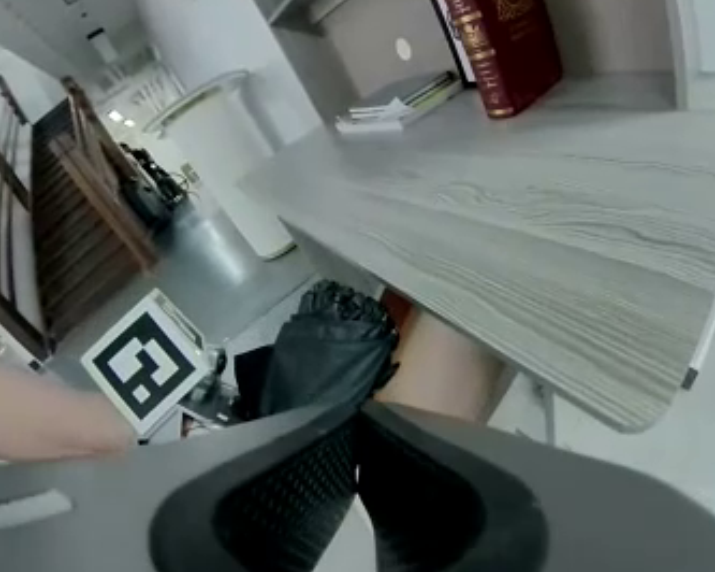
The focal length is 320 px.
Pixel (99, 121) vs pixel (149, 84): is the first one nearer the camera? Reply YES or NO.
YES
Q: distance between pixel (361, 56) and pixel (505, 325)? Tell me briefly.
The distance is about 2.8ft.
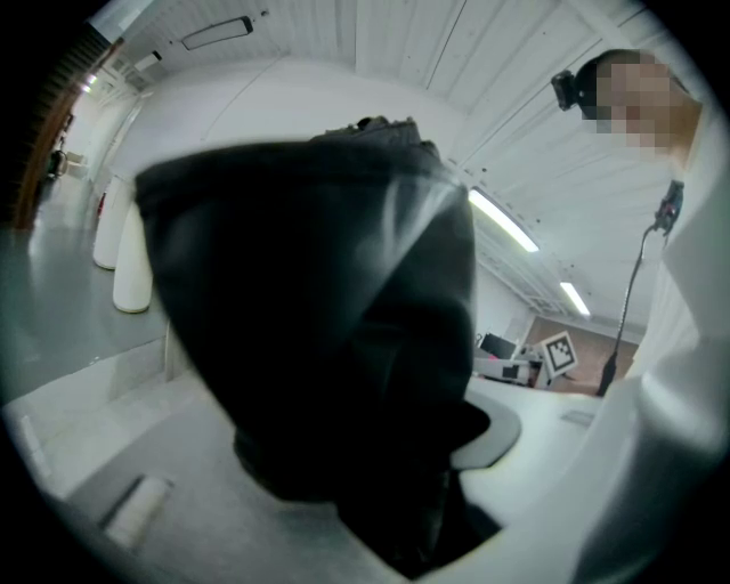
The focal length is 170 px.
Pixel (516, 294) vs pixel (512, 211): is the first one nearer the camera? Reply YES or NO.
NO
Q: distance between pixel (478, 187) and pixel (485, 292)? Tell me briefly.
The distance is about 11.4ft.
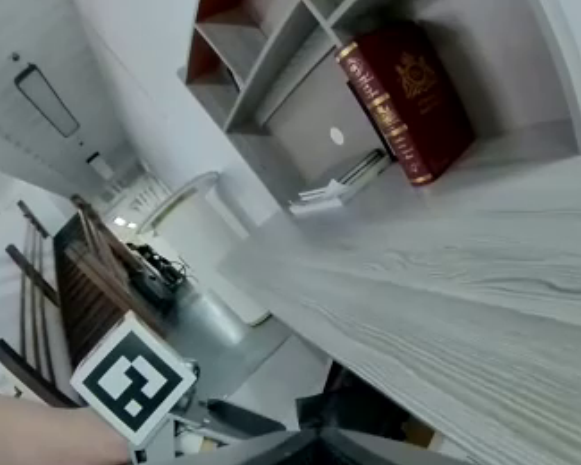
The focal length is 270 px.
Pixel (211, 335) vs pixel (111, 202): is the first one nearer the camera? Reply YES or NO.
YES
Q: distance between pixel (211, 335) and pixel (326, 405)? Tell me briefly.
The distance is about 5.7ft.
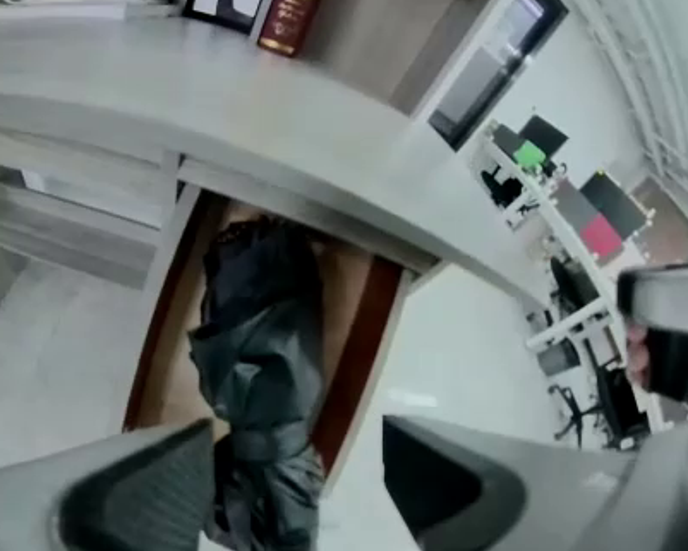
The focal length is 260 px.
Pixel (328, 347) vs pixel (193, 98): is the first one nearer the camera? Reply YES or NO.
NO
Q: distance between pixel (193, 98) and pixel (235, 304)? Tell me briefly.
The distance is about 0.4ft.
